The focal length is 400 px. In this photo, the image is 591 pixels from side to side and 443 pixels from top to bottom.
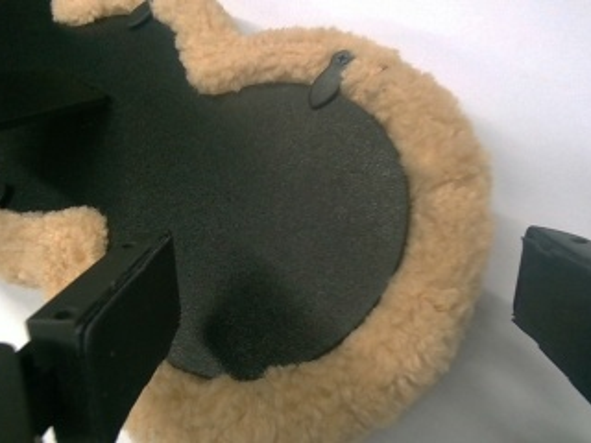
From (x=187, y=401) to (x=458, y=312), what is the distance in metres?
0.064

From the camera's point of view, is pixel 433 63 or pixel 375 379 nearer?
pixel 375 379

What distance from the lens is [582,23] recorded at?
0.139 meters

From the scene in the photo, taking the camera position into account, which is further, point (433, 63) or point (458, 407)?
point (433, 63)

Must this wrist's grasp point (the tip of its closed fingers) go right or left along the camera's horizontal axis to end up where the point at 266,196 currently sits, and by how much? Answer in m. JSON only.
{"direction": "left", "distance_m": 0.020}

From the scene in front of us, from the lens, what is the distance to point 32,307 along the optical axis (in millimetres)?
155

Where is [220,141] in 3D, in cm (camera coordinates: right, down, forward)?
(-2.2, -2.3, 11.7)

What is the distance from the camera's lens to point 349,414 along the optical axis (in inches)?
3.19

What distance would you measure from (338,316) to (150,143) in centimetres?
8.9

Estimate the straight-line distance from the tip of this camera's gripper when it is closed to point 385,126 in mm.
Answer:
36

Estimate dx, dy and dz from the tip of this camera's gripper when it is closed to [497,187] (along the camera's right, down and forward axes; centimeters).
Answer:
(5.2, -1.7, 1.3)

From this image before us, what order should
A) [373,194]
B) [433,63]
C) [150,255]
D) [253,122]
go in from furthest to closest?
[433,63] > [253,122] > [373,194] > [150,255]

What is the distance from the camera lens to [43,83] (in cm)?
12.9

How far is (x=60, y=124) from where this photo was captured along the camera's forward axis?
0.462 feet

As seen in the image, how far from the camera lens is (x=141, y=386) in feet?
0.239

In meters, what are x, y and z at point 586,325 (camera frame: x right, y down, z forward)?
(0.051, 0.018, 0.068)

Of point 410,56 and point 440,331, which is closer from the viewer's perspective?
point 440,331

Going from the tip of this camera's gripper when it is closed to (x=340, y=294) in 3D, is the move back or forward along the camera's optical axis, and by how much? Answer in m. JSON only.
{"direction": "back", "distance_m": 0.023}

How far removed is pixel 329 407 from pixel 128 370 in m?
0.040

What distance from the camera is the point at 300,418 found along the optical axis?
0.082 metres

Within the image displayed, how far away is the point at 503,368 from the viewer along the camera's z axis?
0.107m

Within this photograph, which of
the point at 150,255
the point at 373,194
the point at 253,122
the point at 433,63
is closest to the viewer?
the point at 150,255

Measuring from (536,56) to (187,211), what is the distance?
0.429 ft

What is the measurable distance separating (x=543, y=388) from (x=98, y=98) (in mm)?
162

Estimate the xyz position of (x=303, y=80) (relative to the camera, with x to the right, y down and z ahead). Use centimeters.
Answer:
(0.3, -4.4, 12.6)

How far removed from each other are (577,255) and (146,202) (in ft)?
0.338

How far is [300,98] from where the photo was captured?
126 mm
